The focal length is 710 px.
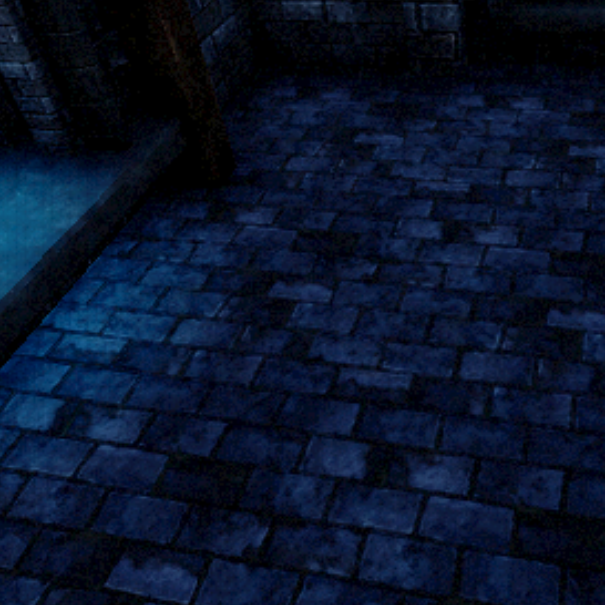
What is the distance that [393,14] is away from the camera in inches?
204

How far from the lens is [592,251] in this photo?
12.1 ft

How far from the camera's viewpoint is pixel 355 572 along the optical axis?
2.87 m

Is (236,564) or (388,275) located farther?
(388,275)

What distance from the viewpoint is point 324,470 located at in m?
3.20

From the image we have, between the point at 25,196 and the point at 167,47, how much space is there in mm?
1088

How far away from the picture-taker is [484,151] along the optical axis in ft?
14.9

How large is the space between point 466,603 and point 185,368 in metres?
1.75

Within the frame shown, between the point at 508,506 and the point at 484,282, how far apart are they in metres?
1.24

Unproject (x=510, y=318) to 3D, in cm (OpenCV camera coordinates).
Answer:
(106, 8, 352)

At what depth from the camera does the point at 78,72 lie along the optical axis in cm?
382

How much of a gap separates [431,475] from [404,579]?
41 cm

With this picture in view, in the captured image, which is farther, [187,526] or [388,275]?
[388,275]

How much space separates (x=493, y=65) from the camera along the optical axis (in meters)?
5.34

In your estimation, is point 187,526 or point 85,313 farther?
point 85,313

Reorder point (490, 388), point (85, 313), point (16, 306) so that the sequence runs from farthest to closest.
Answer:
point (85, 313) → point (16, 306) → point (490, 388)

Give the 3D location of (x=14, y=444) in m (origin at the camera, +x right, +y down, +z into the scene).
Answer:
(-1.21, 0.58, 3.70)

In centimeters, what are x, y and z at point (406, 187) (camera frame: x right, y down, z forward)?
(67, -74, 444)

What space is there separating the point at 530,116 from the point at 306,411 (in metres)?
2.71

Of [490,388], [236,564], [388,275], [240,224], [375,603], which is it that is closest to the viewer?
[375,603]

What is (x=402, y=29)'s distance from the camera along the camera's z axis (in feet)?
17.2

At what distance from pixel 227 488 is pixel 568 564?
141 cm

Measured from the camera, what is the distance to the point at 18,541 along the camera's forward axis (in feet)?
10.9
